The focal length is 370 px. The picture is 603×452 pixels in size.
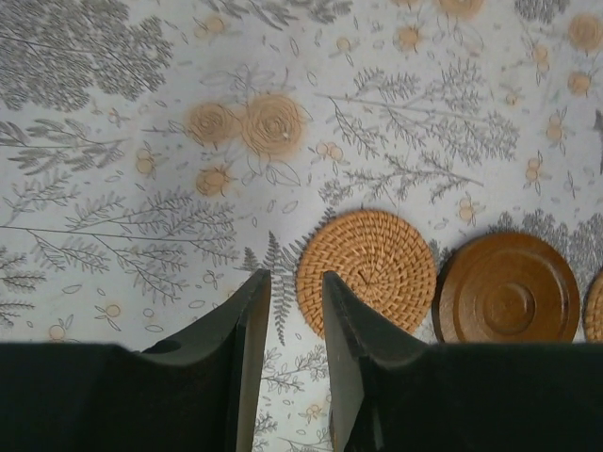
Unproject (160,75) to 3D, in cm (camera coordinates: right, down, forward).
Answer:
(-9.5, -10.3, 24.1)

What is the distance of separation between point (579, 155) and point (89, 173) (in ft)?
1.159

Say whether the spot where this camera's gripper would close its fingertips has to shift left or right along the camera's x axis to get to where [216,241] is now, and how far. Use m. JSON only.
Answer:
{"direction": "left", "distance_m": 0.055}

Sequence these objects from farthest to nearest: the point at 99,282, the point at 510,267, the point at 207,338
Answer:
1. the point at 510,267
2. the point at 99,282
3. the point at 207,338

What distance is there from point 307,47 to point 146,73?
0.360 ft

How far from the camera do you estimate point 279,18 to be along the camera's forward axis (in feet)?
0.821

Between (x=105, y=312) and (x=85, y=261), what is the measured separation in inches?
1.40

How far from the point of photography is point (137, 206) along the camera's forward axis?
240 mm

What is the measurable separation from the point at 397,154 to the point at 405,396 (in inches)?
9.26

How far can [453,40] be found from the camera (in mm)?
265

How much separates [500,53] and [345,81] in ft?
0.399

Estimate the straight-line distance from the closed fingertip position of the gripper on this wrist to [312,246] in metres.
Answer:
0.100

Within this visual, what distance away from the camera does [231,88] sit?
0.247 meters

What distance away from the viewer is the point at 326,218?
25.4cm

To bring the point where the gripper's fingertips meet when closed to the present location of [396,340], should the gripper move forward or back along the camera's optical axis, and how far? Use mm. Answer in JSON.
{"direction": "back", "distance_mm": 71}

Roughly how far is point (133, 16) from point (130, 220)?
0.443 feet

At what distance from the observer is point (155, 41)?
24.1cm

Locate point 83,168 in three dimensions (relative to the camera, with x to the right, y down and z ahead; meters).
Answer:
(-0.143, -0.041, 0.235)

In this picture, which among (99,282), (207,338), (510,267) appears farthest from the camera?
(510,267)

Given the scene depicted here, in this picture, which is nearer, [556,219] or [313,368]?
[313,368]

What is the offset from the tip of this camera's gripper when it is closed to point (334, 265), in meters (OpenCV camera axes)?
(0.025, 0.005, 0.101)

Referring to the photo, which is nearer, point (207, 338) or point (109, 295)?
point (207, 338)

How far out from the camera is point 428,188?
0.863ft

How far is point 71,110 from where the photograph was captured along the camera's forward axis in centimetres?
23.4

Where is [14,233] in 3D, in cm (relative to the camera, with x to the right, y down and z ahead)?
(-18.4, 0.1, 23.1)

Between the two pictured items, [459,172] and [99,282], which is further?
[459,172]

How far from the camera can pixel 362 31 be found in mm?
257
